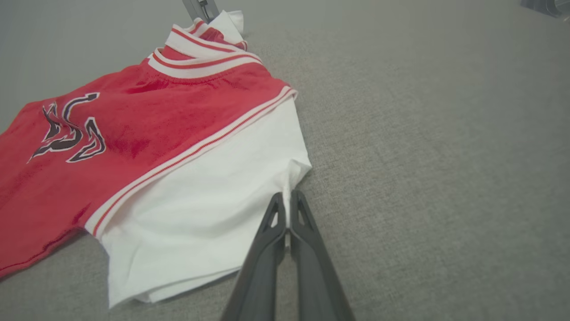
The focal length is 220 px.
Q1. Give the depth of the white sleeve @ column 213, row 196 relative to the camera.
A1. 12.5 cm.

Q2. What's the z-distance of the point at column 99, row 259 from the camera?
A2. 13.0 cm.

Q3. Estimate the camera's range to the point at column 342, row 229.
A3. 10.8 cm.

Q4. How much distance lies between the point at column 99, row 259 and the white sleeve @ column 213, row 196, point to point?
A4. 8.2 cm.

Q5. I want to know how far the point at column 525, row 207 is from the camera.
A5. 9.8 cm.

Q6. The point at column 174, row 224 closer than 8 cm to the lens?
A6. Nope.

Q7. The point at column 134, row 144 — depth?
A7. 15.4 cm.

